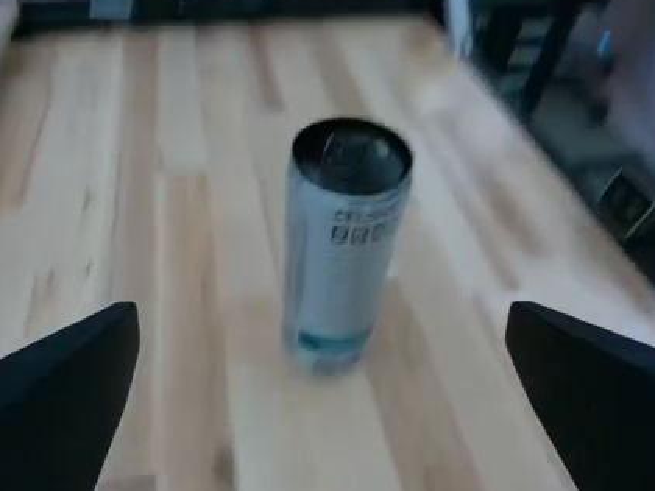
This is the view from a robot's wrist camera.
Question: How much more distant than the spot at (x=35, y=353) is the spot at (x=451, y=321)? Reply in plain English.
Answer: It's 27.8 cm deeper.

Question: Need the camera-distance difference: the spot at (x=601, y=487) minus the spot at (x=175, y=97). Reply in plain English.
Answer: I'd say -42.3 cm.

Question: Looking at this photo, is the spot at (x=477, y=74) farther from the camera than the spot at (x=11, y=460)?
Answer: yes

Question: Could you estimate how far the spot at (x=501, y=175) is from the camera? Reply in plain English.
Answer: Roughly 47.4 cm from the viewpoint.

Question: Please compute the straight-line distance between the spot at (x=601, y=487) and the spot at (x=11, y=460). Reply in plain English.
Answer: roughly 8.9 cm

